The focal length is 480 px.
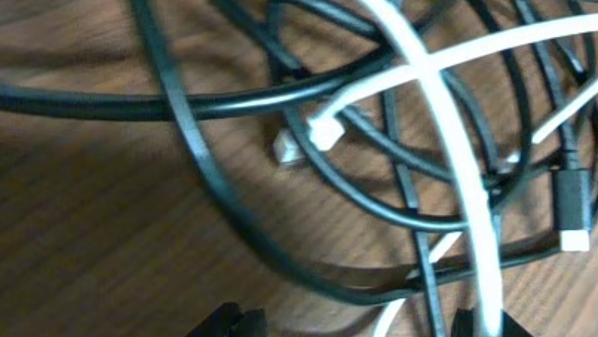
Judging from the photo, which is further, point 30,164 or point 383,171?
point 383,171

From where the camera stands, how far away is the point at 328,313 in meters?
0.133

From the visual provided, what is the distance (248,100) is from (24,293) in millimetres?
67

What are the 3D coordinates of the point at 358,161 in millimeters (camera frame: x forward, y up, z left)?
(147, 2, -19)

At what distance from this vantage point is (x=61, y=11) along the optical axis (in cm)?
13.2

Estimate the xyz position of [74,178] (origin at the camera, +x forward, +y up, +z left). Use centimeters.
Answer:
(12.3, -0.2, 5.3)

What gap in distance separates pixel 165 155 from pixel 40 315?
4.5 cm

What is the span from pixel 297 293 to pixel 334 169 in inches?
1.42

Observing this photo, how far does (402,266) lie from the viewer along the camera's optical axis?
143 millimetres

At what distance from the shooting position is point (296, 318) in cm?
13.0

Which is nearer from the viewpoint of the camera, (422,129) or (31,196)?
(31,196)

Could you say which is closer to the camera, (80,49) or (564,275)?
(80,49)

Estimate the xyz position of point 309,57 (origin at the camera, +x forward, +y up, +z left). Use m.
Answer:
(0.151, 0.035, -0.004)

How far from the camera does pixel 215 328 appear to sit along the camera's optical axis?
81mm

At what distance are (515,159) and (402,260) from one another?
58 mm

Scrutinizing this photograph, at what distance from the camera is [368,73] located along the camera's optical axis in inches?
4.18

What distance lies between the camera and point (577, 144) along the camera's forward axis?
0.179 meters

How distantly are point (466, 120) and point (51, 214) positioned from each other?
0.124 meters

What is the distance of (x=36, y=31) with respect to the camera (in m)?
0.129

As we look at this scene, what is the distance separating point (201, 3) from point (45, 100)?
6.5 centimetres

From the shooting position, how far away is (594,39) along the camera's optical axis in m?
0.198
